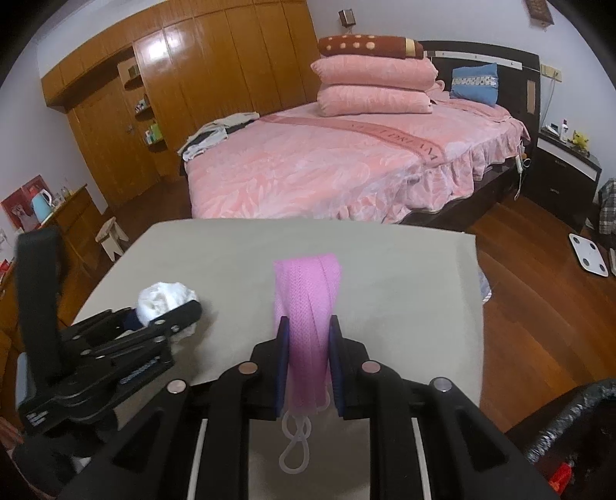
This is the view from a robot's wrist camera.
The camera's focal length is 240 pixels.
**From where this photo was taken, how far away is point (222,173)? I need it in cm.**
~68.9 cm.

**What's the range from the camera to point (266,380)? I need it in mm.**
~75 mm.

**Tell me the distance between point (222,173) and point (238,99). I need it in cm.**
~248.6 cm.

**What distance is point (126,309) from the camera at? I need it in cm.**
~16.3 cm.

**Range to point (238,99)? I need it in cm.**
~235.2 cm.

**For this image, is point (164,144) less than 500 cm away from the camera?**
Yes.

